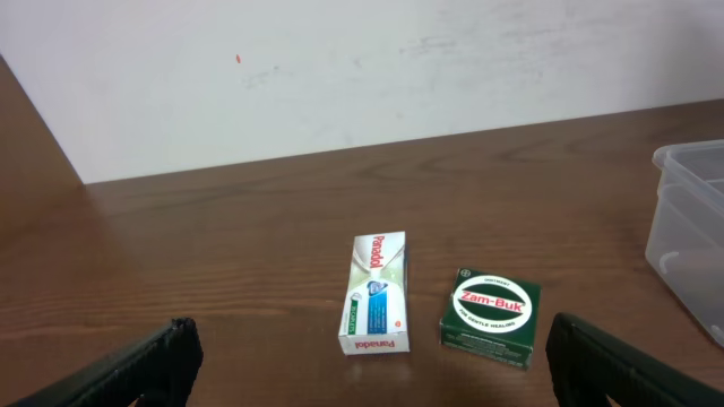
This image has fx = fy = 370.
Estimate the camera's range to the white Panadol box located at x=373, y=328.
10.5 in.
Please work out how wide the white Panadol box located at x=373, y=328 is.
1.9 in.
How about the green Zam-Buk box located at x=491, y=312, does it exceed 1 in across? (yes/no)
Yes.
